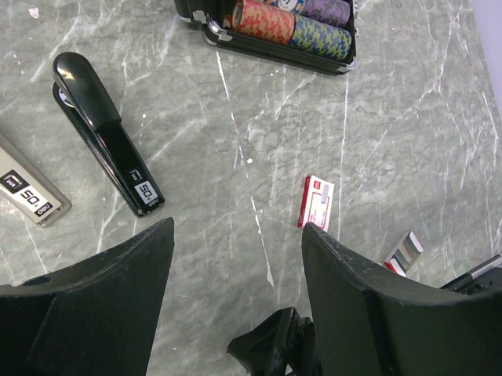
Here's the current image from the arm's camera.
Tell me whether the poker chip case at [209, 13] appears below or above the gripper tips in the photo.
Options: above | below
above
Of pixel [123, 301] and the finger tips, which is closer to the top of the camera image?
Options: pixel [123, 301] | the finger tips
the finger tips
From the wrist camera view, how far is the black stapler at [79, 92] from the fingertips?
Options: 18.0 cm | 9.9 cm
18.0 cm
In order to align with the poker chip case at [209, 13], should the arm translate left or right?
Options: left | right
left
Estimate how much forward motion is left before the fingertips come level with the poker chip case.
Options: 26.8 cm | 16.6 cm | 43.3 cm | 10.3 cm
26.8 cm
